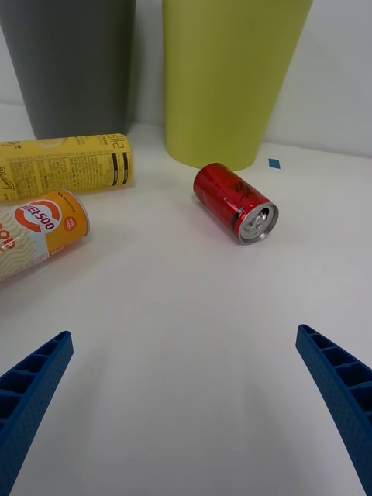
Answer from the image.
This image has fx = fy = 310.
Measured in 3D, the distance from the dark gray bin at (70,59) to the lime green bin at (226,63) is 20 centimetres.
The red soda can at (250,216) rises 5 centimetres from the tabletop.
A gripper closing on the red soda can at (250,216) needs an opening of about 5 centimetres.
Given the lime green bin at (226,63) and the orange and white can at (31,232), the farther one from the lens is the lime green bin.
